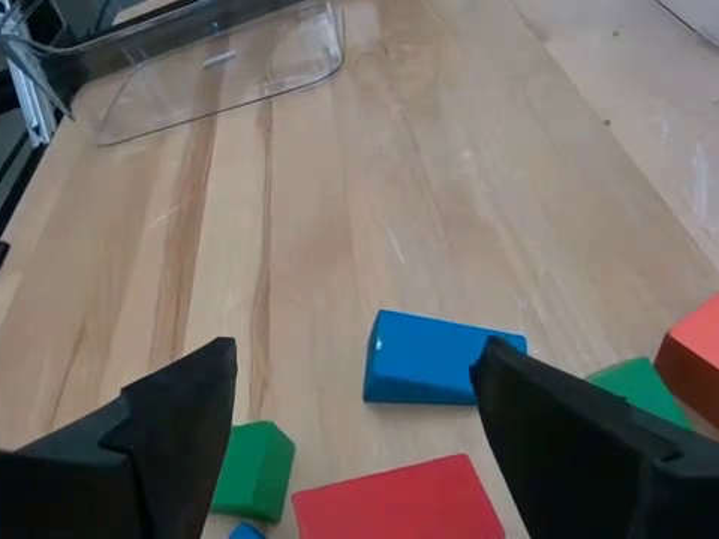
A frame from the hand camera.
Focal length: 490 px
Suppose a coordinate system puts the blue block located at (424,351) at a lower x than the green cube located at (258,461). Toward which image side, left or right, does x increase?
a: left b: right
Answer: a
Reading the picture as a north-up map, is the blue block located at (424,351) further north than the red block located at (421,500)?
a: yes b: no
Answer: a
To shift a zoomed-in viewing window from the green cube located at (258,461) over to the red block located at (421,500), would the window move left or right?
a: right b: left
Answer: a
